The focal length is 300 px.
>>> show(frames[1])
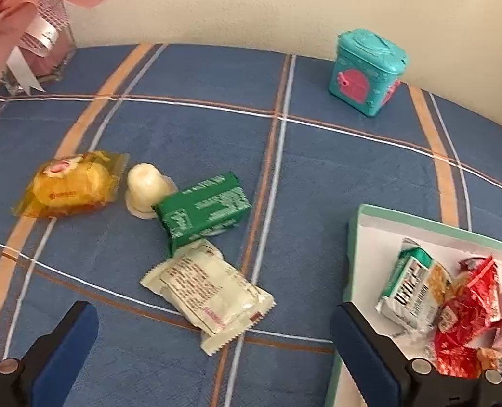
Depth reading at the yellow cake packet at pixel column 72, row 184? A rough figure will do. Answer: It's roughly 22cm from the lens.
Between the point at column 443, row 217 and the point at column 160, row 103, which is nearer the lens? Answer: The point at column 443, row 217.
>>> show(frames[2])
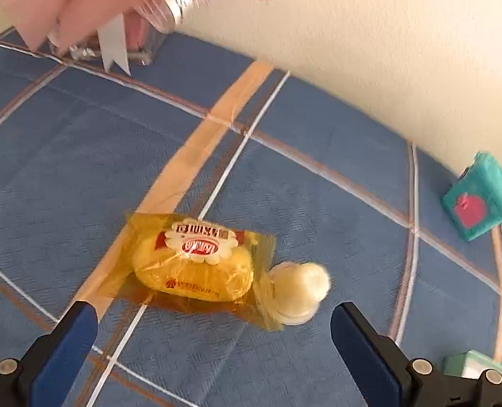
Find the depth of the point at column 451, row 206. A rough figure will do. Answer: It's about 32cm away.
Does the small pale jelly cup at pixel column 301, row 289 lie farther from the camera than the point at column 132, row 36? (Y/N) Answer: N
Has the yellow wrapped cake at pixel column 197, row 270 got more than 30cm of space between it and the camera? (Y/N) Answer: N
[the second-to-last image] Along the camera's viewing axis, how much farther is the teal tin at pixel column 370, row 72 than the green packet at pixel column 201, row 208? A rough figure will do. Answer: That's about 6cm.
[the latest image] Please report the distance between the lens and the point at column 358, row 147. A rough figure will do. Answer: Roughly 32cm from the viewpoint.
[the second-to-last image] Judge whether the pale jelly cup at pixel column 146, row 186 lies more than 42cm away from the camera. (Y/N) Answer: N
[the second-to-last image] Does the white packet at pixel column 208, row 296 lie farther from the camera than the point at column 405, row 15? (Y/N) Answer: N
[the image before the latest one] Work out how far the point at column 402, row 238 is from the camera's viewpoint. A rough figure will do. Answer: 26cm or so.
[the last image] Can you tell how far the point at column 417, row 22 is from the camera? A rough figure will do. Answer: Somewhere near 29cm.
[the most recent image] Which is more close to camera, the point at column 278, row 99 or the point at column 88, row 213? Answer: The point at column 88, row 213 is closer to the camera.
